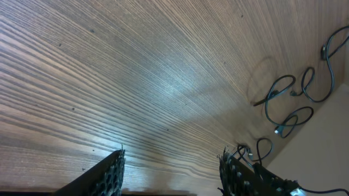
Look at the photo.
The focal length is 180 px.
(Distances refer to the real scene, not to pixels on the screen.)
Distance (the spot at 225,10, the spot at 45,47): 268 mm
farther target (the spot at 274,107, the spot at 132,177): The spot at 274,107
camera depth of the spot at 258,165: 518 mm
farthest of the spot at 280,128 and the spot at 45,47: The spot at 280,128
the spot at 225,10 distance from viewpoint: 297 mm
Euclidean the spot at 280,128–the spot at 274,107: 176 mm
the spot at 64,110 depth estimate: 247 mm
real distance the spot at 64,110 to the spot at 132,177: 225 mm
